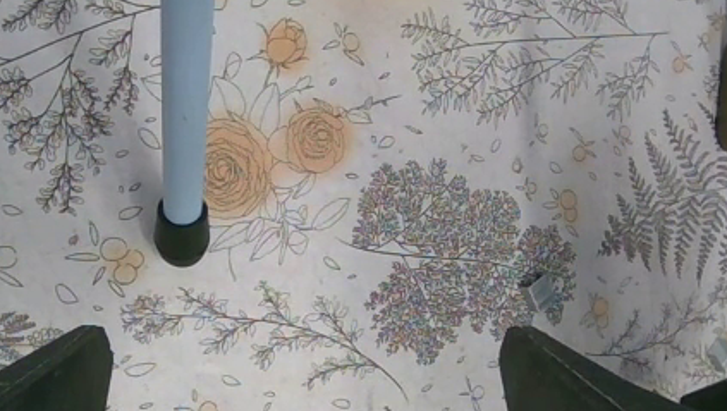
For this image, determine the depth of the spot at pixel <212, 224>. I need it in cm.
27.9
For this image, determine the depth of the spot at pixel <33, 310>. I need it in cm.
24.7
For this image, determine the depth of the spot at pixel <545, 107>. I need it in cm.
36.5
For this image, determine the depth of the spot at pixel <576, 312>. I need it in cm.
37.7
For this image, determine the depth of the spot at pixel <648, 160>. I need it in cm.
40.3
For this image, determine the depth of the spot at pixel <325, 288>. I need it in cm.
30.5
